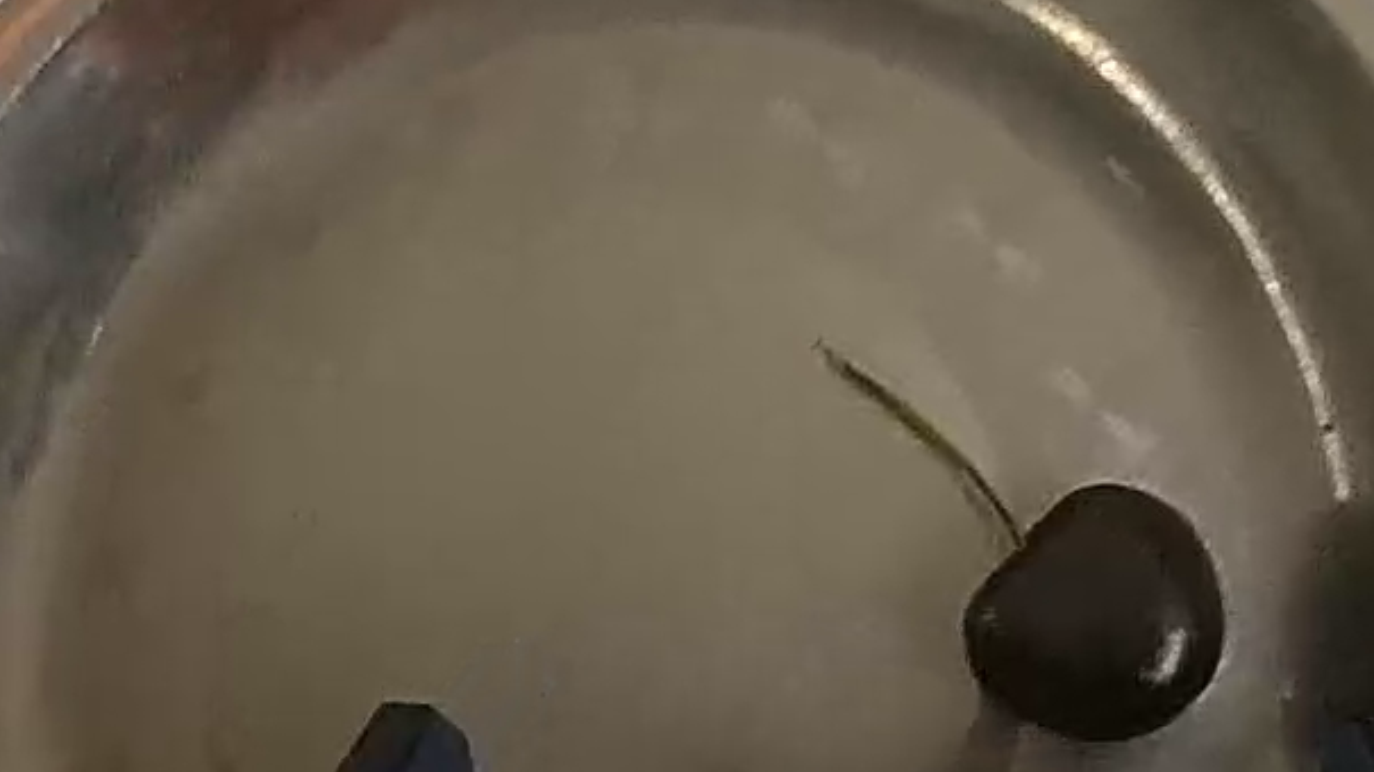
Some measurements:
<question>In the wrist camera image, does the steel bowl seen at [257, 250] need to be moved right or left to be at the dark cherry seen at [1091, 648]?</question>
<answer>right</answer>
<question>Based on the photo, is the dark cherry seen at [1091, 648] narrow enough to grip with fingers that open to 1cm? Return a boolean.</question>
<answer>False</answer>
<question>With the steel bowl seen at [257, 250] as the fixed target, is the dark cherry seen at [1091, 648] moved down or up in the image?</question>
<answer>up</answer>
